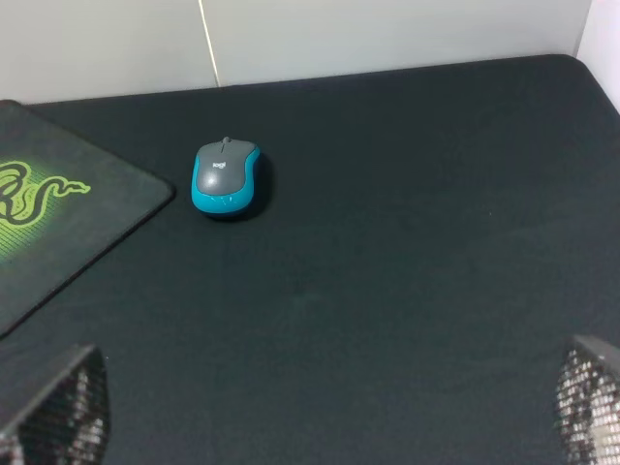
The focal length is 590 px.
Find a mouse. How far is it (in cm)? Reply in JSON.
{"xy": [224, 175], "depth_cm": 49.6}
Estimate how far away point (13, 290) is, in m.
0.468
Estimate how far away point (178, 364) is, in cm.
41.2
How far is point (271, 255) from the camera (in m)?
0.475
